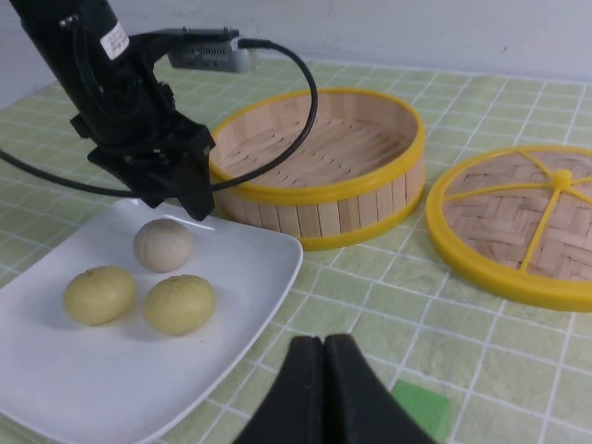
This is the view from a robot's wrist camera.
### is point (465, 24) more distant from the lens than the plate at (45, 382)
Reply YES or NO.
YES.

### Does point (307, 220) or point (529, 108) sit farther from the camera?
Point (529, 108).

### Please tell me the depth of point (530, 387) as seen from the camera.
37.1 centimeters.

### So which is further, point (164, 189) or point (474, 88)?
Point (474, 88).

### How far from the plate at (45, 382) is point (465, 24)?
66.8 centimeters.

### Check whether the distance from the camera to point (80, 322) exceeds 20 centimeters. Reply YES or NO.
YES.

